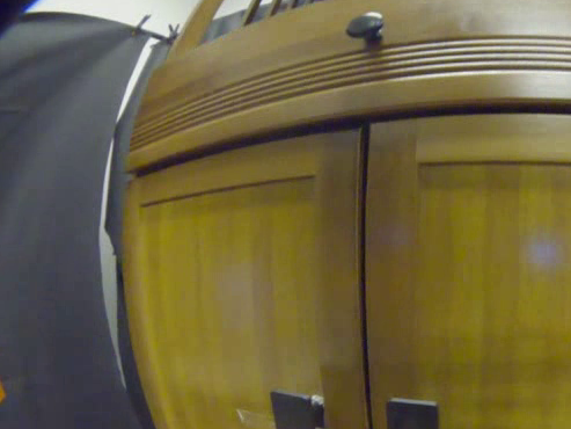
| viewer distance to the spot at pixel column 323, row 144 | 10.2 inches |
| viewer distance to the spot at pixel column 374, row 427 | 8.3 inches |
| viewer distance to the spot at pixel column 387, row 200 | 8.9 inches |
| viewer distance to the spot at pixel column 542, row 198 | 6.7 inches |
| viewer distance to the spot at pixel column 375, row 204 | 9.0 inches |
